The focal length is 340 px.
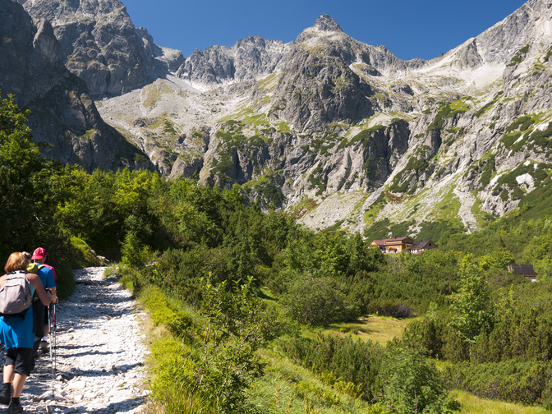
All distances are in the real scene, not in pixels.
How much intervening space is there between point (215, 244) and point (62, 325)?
99.2 feet

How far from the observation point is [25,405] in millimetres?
6563

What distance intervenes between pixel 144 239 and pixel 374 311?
79.7 feet

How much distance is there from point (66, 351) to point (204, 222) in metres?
34.2

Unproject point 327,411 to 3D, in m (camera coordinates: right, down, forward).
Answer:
(1.42, 5.52, 9.64)

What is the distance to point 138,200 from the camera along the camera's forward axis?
37.5m

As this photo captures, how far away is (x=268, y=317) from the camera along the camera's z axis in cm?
751

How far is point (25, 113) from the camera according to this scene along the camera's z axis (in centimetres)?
2049

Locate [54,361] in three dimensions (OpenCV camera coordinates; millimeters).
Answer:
(-5102, 3560, 8416)

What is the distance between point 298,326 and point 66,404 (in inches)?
861

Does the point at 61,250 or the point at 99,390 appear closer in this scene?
the point at 99,390

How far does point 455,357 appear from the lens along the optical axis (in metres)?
22.1

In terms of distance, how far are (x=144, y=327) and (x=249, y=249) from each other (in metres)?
31.6

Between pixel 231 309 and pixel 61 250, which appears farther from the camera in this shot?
pixel 61 250

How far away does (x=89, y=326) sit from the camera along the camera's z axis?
1283 cm

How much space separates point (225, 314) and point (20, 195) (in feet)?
42.3

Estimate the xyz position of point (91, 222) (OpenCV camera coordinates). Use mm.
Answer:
(-17232, 1351, 33065)

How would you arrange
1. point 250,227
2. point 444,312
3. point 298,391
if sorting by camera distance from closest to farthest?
1. point 298,391
2. point 444,312
3. point 250,227

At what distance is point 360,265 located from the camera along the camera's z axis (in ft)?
158

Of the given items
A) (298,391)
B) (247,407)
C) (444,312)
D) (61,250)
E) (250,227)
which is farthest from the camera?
(250,227)

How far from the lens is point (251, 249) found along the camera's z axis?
44611mm

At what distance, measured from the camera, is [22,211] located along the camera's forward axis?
48.3ft
